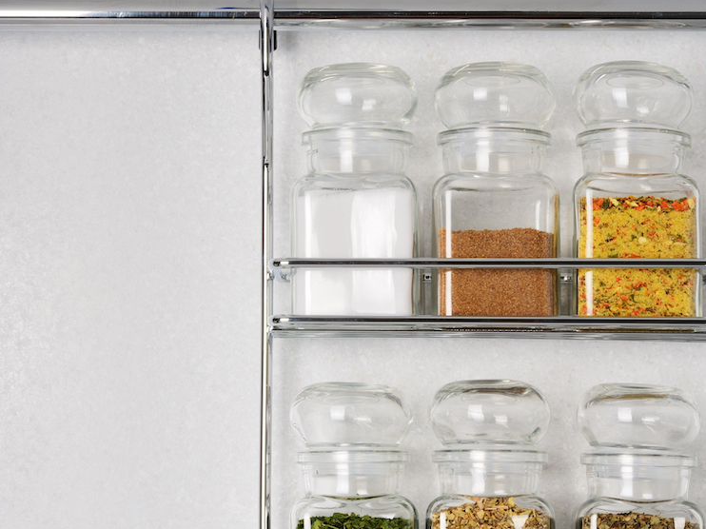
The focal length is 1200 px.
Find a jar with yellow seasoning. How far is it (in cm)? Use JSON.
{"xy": [636, 191], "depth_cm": 50.3}
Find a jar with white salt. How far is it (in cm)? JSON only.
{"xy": [356, 190], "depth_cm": 50.8}
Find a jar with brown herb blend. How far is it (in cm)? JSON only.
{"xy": [639, 519], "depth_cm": 49.0}
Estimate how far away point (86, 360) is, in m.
0.555
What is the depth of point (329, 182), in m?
0.511
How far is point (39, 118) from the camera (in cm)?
56.2
